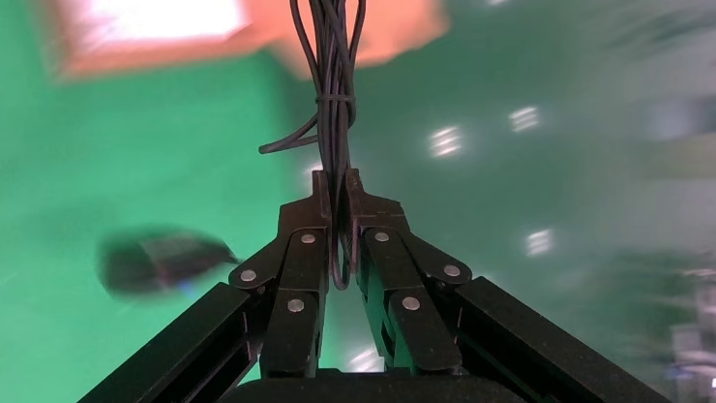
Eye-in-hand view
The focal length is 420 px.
To pick up the mouse at (158, 261), how wide is it across?
a. 58 mm
b. 31 mm
a

How long is the mouse at (158, 261), measured along its longest visible side?
a. 1293 mm
b. 122 mm
c. 588 mm
d. 267 mm
b

